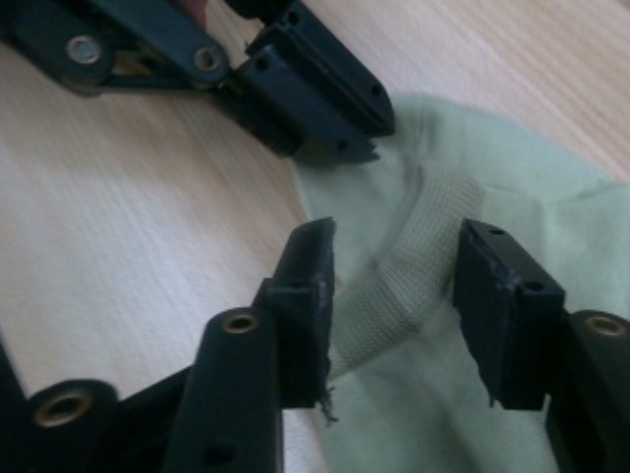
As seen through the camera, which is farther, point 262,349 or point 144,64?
point 144,64

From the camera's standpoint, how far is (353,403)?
9.8cm

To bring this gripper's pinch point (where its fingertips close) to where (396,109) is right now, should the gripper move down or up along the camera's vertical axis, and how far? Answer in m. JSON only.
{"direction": "up", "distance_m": 0.042}

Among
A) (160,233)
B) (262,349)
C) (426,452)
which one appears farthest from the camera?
(160,233)

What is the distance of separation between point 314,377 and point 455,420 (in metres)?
0.04

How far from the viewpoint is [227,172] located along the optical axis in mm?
141

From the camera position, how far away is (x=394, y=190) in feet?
0.36

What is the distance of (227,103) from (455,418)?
0.09 metres

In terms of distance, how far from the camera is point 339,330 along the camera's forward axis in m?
0.10

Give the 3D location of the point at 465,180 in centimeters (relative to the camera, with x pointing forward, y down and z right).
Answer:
(9.9, -1.3, 3.6)

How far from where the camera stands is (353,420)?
9.7 cm

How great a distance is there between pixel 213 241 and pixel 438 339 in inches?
2.92

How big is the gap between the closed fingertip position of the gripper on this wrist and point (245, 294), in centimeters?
4.4

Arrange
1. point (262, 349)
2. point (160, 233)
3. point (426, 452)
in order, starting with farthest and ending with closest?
point (160, 233), point (426, 452), point (262, 349)

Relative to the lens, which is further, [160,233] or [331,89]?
[160,233]

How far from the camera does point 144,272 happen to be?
0.13m

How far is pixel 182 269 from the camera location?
13.3 centimetres

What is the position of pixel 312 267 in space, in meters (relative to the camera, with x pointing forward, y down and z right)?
(0.075, 0.005, 0.000)

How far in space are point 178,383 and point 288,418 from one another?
5.0 cm

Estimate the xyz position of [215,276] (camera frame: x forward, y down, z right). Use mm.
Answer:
(131, 12, -29)

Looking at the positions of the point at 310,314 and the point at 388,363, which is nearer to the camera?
the point at 310,314

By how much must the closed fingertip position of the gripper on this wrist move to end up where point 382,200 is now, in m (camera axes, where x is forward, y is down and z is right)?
(0.001, -0.016, -0.001)

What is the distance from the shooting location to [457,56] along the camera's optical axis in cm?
14.4

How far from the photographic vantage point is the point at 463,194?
0.10 m

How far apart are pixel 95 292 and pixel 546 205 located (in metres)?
0.13

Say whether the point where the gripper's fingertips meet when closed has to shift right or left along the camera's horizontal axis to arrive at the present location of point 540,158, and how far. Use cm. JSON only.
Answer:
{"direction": "right", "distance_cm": 4.6}

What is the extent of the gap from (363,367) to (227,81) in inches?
2.99
